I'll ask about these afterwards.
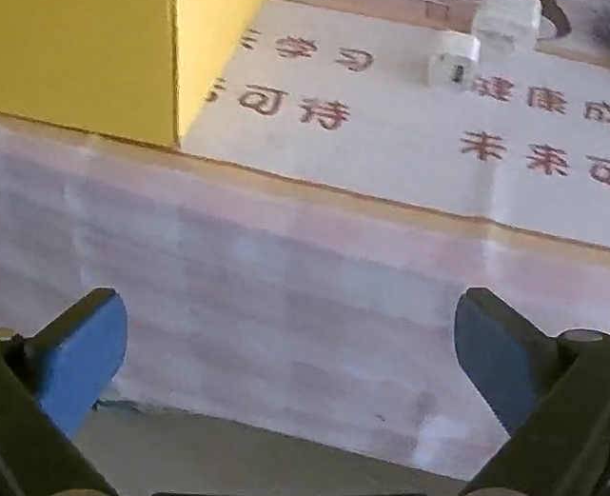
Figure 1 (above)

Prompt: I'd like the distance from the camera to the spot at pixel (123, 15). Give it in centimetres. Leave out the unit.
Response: 29.9

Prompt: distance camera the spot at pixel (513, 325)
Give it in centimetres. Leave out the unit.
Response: 11.1

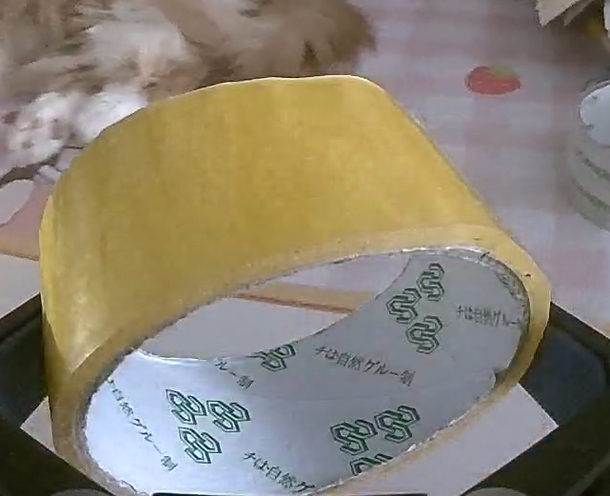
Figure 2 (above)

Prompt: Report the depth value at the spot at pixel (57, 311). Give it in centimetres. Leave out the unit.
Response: 9.6

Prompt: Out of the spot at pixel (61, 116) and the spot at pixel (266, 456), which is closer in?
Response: spot at pixel (266, 456)

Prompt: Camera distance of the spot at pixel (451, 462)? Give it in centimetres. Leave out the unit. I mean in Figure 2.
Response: 26.3

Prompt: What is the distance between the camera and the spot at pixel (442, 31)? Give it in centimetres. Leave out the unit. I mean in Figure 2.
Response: 50.9

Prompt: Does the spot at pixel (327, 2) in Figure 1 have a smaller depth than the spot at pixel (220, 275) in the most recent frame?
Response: no

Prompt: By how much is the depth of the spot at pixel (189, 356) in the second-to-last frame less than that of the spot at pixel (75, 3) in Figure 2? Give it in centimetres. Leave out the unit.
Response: 6.0

